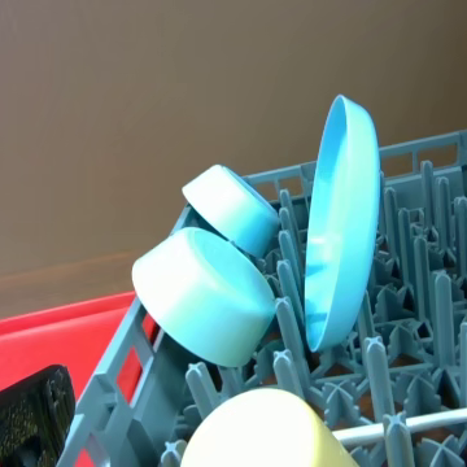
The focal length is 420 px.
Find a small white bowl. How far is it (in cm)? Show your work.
Location: (204, 291)
Edges: (157, 246), (256, 345)
Apparent size = √((256 − 157)² + (345 − 246)²) = 140 px
Physical size ≈ 10.3 cm
Distance from the camera = focal length × physical size / apparent size = 420 × 10.3 / 140 = 30.9 cm
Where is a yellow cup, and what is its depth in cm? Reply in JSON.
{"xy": [265, 430], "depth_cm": 16.1}
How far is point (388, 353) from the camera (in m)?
0.326
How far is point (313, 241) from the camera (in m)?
0.402
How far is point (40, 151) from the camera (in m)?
0.595
